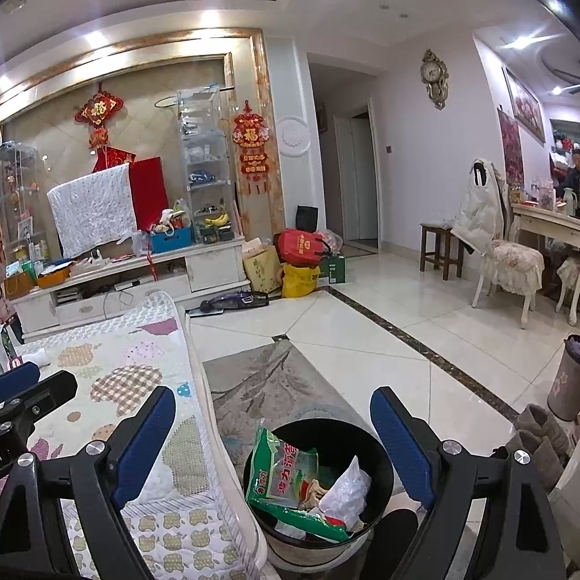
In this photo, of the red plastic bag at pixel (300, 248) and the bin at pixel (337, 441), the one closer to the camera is the bin.
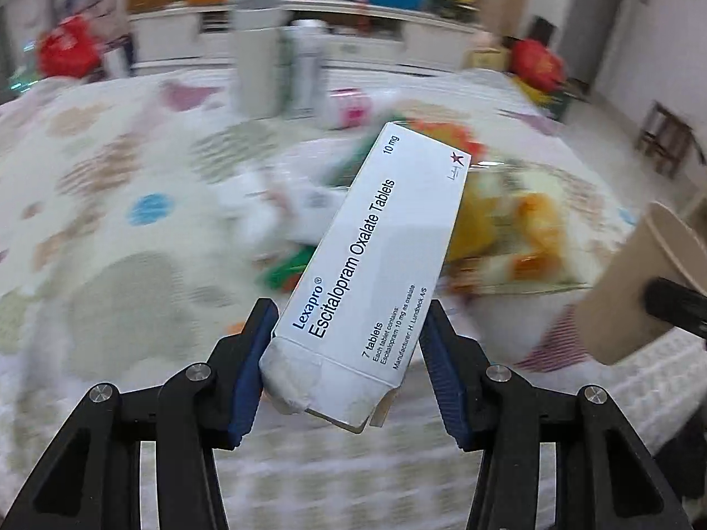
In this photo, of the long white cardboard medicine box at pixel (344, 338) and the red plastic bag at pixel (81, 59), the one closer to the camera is the long white cardboard medicine box.
